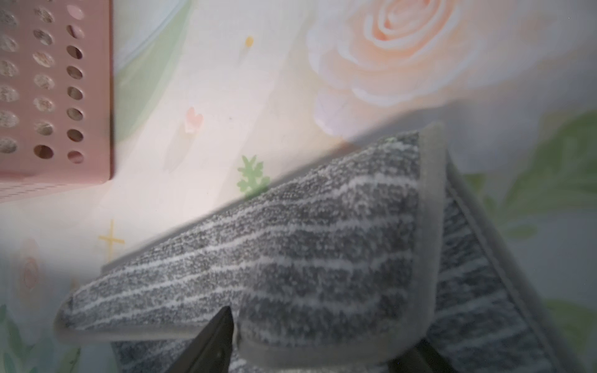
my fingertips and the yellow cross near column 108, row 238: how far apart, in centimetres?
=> 17.5
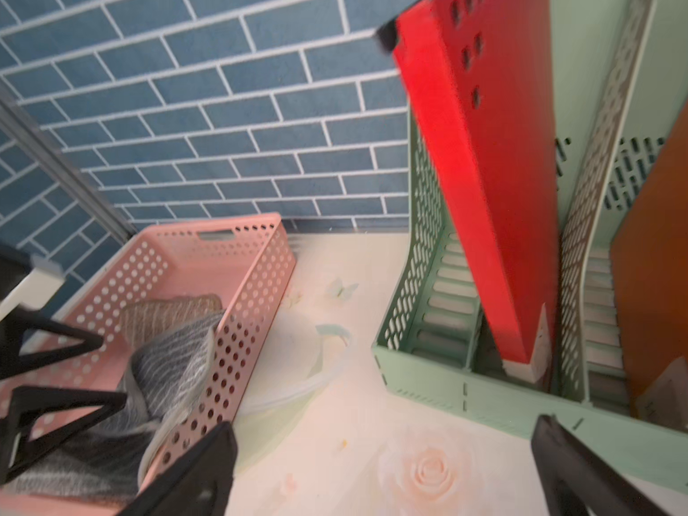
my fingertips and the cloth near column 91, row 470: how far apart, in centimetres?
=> 35.3
